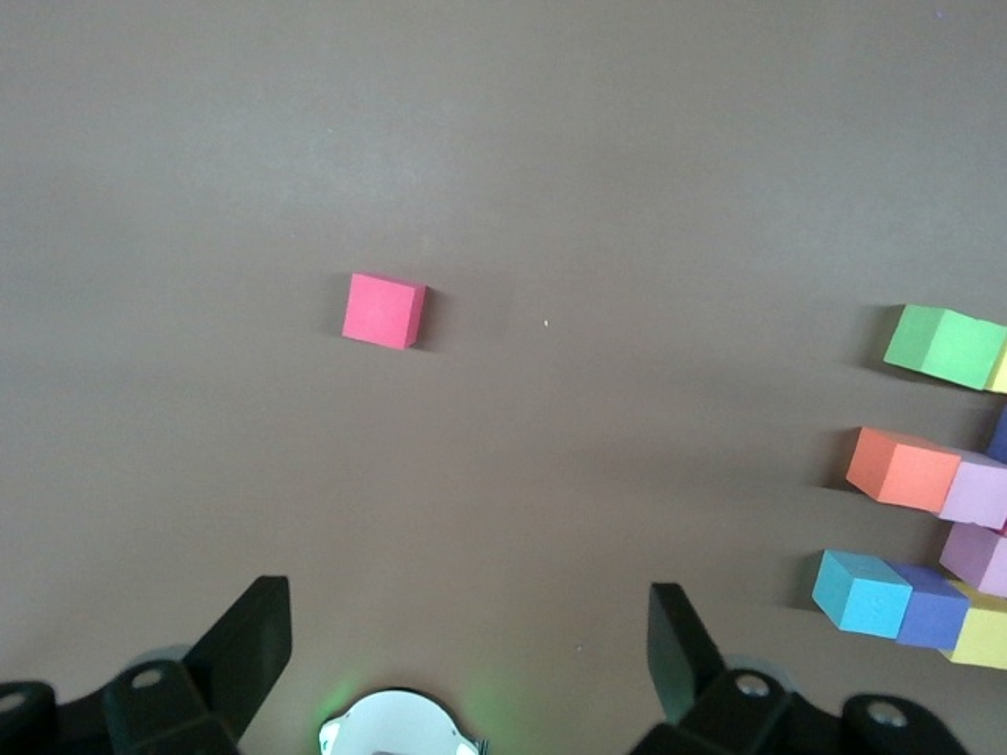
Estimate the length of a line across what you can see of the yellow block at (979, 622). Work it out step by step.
Physical size ≈ 6.9 cm
Endpoints: (974, 663), (983, 593)
Size in the image = √((983 − 974)² + (663 − 593)²) = 71 px
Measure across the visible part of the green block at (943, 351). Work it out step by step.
Physical size ≈ 5.8 cm
Endpoints: (937, 376), (955, 312)
Size in the image = √((955 − 937)² + (376 − 312)²) = 66 px
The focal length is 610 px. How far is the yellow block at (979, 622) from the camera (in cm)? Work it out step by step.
Depth = focal length × physical size / size in the image = 610 × 6.9 / 71 = 59.3 cm
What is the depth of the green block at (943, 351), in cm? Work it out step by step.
Depth = focal length × physical size / size in the image = 610 × 5.8 / 66 = 53.6 cm
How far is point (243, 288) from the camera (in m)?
0.622
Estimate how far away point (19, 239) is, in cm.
62.1
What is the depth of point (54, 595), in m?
0.707
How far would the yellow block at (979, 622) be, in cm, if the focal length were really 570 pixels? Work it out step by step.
Depth = focal length × physical size / size in the image = 570 × 6.9 / 71 = 55.4 cm
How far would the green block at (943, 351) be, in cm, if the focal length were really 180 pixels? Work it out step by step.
Depth = focal length × physical size / size in the image = 180 × 5.8 / 66 = 15.8 cm
